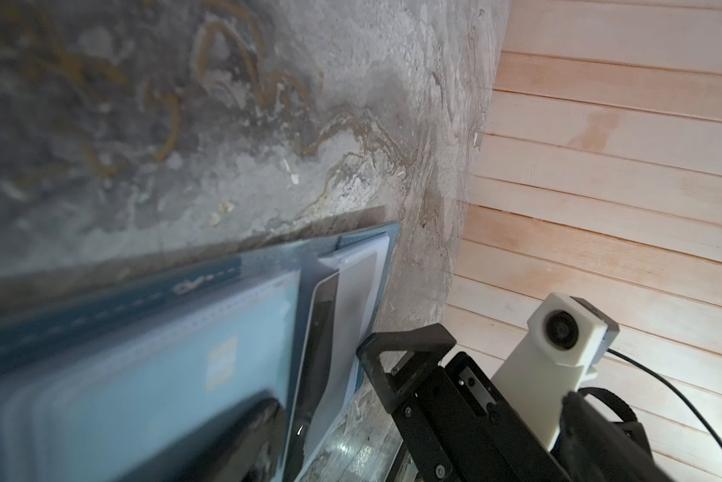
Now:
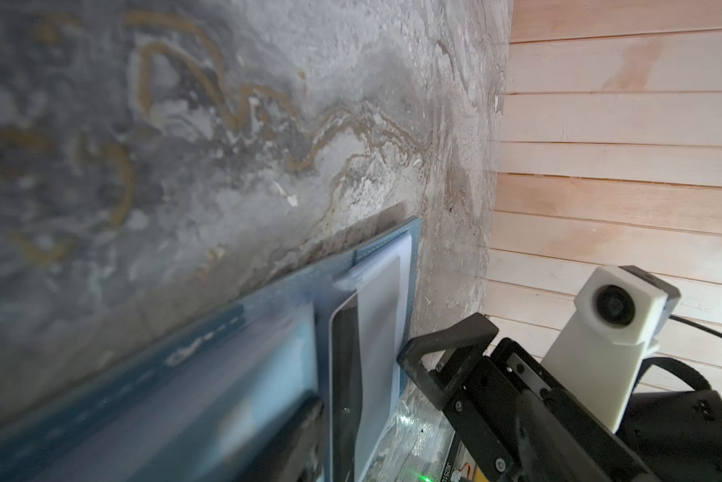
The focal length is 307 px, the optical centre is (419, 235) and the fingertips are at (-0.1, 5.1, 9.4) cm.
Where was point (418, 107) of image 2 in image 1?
[409, 125]
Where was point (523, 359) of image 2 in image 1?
[475, 374]
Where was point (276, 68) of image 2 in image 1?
[302, 64]
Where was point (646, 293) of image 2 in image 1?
[589, 321]
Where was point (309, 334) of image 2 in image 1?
[293, 300]
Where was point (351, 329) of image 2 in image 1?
[329, 301]
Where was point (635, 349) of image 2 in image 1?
[575, 371]
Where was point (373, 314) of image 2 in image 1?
[348, 298]
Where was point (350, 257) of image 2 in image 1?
[334, 242]
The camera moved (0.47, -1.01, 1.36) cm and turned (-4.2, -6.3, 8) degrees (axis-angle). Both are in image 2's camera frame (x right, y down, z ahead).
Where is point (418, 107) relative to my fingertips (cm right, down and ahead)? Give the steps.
In image 1: (409, 125)
Lens distortion: small
With the camera's turn undone = (409, 125) rotated by (4.2, 6.3, -8) degrees = (426, 99)
Disparity in x = 426 − 418 = 8 px, too small to triangulate
Depth ≈ 16.1 cm
Right of the camera ≈ 0.0 cm
Down from the camera ≈ -6.2 cm
From the fingertips = (right, down, depth) − fingertips = (0.0, -6.2, 16.1) − (-0.1, 5.1, 9.4) = (0.1, -11.3, 6.7) cm
Between the fingers? no
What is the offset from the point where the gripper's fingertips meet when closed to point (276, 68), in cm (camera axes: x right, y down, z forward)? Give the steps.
In image 1: (302, 64)
Lens distortion: small
With the camera's turn undone = (302, 64) rotated by (4.2, 6.3, -8) degrees = (311, 57)
Disparity in x = 311 − 276 = 35 px
Pixels from centre = 311 − 419 = -108 px
Depth = (focal length × move right − pixels from centre × move ahead) ÷ disparity = (307 × 0.47 − (-108) × 1.36) ÷ 35 = (144.29 − (-146.88)) ÷ 35 = 291.17 ÷ 35 = 8.3 cm
Right of the camera ≈ -3.9 cm
Down from the camera ≈ -4.2 cm
From the fingertips = (right, down, depth) − fingertips = (-3.9, -4.2, 8.3) − (-0.1, 5.1, 9.4) = (-3.8, -9.3, -1.1) cm
Between the fingers? no
